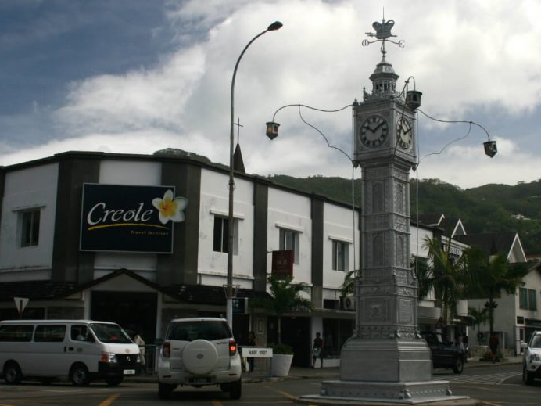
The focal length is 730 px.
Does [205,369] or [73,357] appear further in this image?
[73,357]

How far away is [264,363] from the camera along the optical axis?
31.2 m

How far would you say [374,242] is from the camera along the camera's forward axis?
17.4 metres

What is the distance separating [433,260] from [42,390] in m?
27.3

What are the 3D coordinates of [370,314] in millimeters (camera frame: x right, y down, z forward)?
(2335, 2598, 17033)

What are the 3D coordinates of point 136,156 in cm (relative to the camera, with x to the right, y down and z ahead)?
(-567, -195, 3130)

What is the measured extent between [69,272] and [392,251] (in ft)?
57.3

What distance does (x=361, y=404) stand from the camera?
1559 centimetres

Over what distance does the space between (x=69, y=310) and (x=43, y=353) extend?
665 centimetres

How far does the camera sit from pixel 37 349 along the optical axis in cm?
2340

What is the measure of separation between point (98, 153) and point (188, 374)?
631 inches

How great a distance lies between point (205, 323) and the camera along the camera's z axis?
17981 mm

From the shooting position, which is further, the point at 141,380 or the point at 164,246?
the point at 164,246

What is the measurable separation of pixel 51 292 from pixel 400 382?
57.9 ft

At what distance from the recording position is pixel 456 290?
41330 mm

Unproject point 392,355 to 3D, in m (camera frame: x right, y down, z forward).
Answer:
(2.70, 3.36, 16.17)

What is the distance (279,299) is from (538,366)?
11437 millimetres

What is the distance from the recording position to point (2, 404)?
1541cm

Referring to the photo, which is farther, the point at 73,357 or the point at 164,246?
the point at 164,246

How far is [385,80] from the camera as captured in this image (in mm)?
18464

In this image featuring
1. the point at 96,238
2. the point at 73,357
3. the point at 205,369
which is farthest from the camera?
the point at 96,238

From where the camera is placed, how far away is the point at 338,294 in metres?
39.9

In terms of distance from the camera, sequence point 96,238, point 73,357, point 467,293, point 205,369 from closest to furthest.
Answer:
point 205,369 → point 73,357 → point 96,238 → point 467,293
